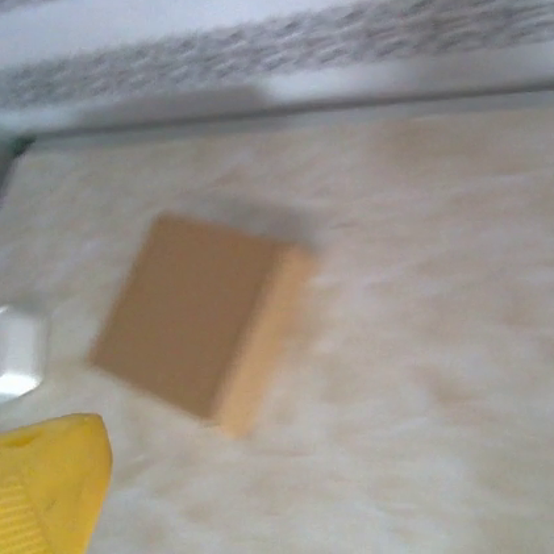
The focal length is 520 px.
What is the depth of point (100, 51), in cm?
54.1
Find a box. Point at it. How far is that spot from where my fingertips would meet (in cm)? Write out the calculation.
Where the fingertips would meet: at (359, 439), depth ≈ 9.3 cm
Box: at (199, 315), depth ≈ 42.4 cm
Forward = object depth - fingertip depth = 42.4 - 9.3 = 33.1 cm
Right of the fingertips ≈ -12.9 cm
Down from the fingertips ≈ 2.3 cm
Distance = √(forward² + right² + down²) = √(33.1² + (-12.9)² + 2.3²) = 35.6 cm
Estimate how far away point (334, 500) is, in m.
0.381
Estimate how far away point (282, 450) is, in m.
0.410
